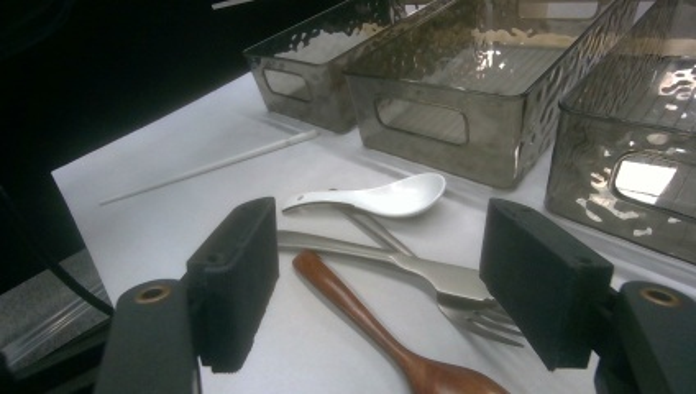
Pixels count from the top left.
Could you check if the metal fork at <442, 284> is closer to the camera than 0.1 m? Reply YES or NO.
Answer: NO.
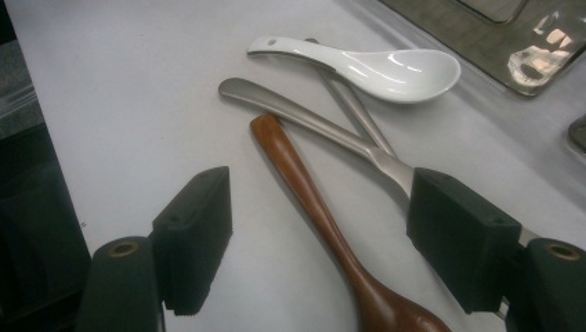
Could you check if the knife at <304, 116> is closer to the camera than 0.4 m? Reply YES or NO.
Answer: YES.
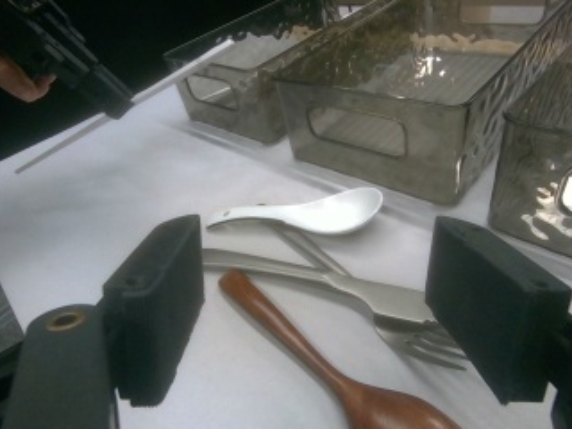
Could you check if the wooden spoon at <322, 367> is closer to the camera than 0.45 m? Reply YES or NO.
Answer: YES.
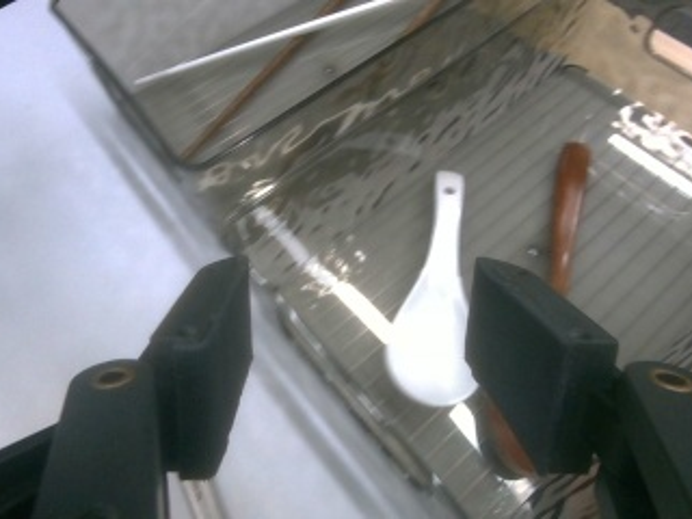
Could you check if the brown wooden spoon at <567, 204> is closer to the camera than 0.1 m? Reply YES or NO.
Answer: NO.
